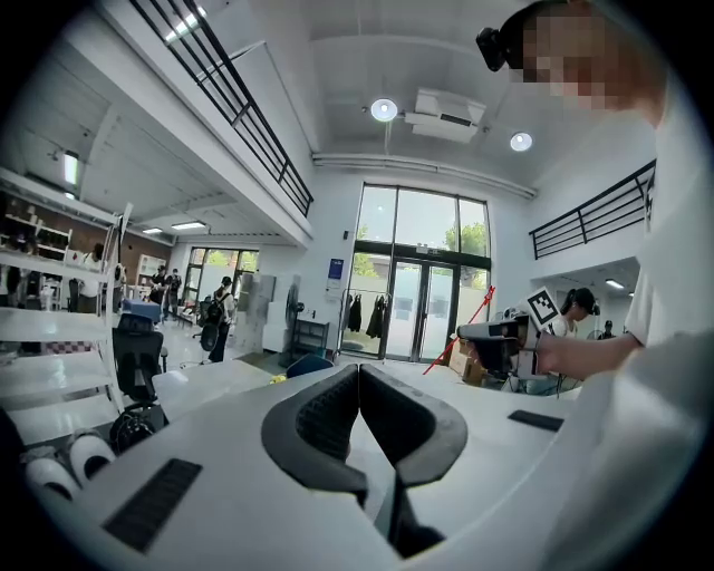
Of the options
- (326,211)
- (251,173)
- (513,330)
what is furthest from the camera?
(326,211)

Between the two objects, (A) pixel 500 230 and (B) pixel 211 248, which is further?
(B) pixel 211 248

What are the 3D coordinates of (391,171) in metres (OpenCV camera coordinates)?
(0.990, -3.425, 4.580)

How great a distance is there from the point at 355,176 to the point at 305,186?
163.0 cm

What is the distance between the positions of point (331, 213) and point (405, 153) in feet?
9.502

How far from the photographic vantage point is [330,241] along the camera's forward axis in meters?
4.440

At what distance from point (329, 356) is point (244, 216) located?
3.934m

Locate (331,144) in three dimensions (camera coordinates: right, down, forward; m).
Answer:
(-0.873, -4.512, 4.559)

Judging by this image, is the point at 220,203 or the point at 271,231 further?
the point at 271,231

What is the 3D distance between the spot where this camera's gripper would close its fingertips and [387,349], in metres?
4.616

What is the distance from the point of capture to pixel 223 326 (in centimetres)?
289.5

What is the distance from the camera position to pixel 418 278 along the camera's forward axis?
14.663 ft

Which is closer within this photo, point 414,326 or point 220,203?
point 220,203

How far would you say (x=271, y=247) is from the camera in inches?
180.10

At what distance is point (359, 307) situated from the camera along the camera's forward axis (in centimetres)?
400.0

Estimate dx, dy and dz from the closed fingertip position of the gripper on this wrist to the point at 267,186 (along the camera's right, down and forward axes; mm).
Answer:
(-1468, -1587, 2180)

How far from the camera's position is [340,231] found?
4460mm

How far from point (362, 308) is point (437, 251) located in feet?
8.652

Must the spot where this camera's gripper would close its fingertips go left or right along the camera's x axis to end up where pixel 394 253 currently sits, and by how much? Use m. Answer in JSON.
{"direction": "right", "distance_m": 0.969}

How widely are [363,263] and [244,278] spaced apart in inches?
125.16

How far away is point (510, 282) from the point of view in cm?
391.0

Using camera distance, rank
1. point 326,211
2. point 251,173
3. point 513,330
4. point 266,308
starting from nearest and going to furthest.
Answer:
point 513,330 < point 251,173 < point 266,308 < point 326,211

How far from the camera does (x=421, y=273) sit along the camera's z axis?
14.693 feet

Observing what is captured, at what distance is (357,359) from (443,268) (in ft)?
11.150

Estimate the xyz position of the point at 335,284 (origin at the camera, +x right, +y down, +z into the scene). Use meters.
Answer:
(-0.599, 0.060, 4.267)

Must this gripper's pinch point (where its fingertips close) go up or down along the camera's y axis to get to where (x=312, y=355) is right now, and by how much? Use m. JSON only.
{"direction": "down", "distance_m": 0.594}

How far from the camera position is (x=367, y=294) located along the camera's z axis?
168.35 inches
